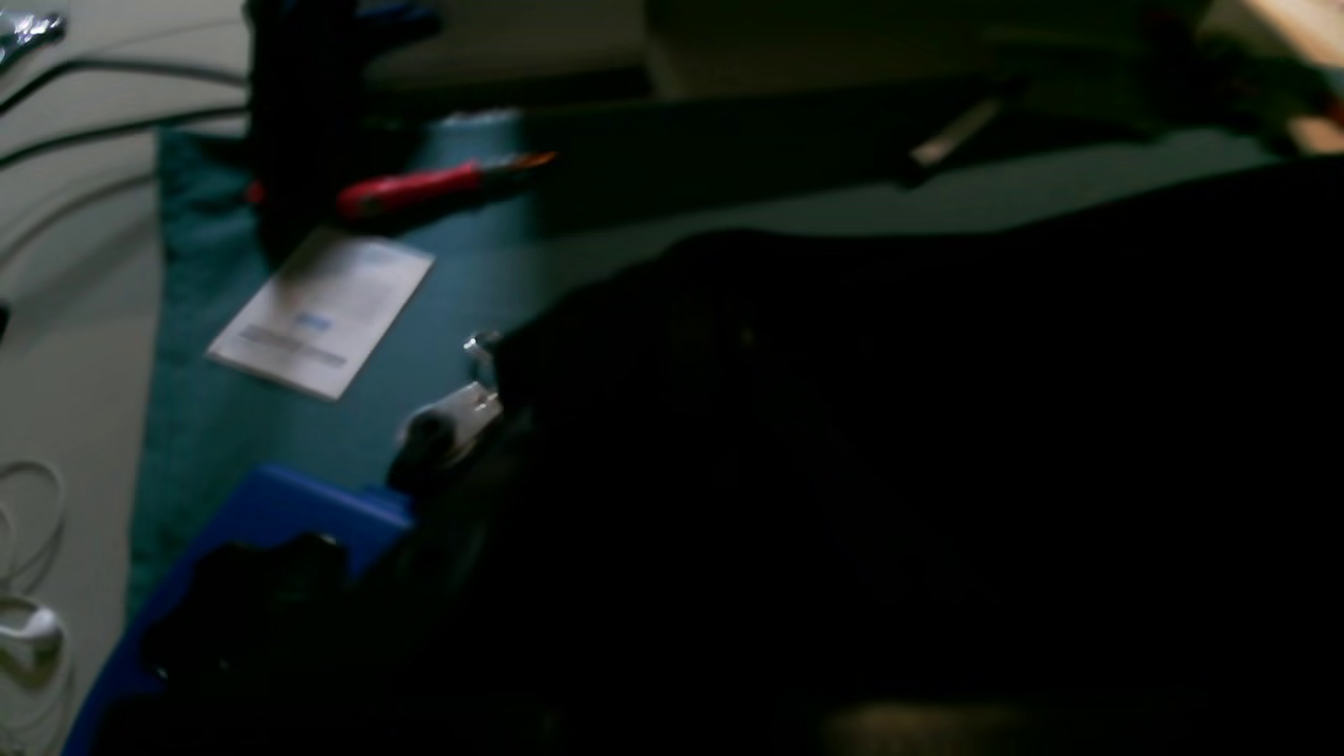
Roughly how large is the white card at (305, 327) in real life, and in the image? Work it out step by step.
Real size: about 8.7 cm
Edge pixels: (270, 378), (369, 237)
Size in the image = sqrt((369 - 270)^2 + (378 - 237)^2) = 172 px
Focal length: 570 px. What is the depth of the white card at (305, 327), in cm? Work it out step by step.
Distance = focal length * real size / size in the image = 570 * 8.7 / 172 = 28.8 cm
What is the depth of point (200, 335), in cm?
27.1
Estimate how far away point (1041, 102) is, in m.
0.385
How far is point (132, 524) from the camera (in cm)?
22.8
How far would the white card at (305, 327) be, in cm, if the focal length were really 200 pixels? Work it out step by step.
Distance = focal length * real size / size in the image = 200 * 8.7 / 172 = 10.1 cm
